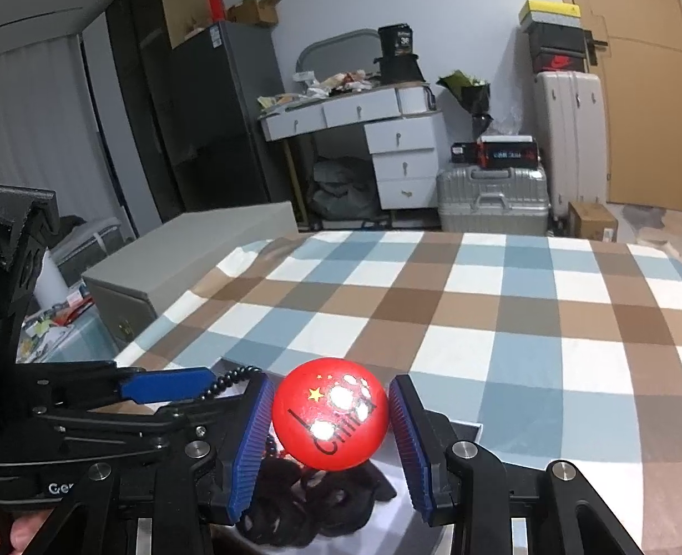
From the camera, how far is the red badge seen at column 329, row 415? 4.3 in.
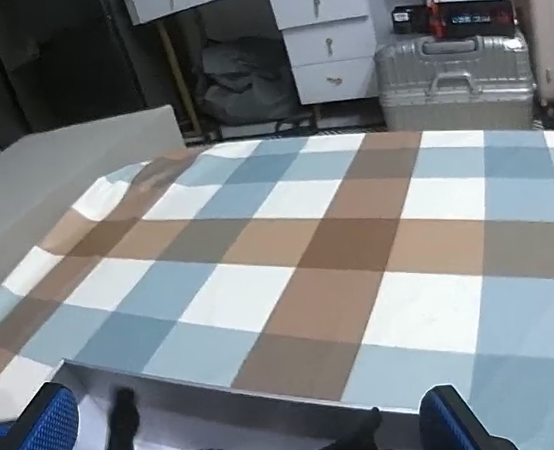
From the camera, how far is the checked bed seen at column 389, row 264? 11.9 in.
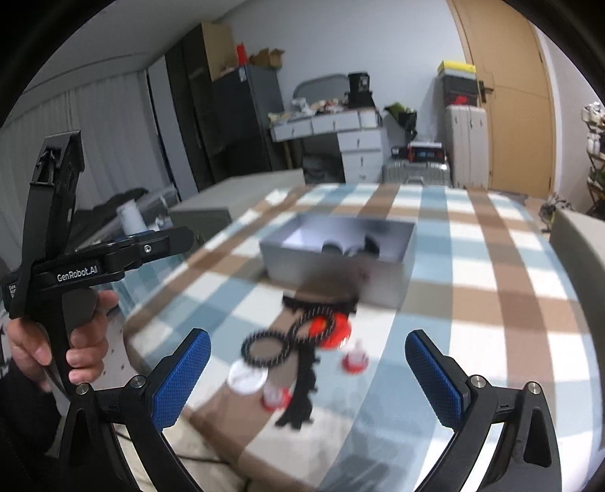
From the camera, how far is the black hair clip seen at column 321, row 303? 10.2 in.
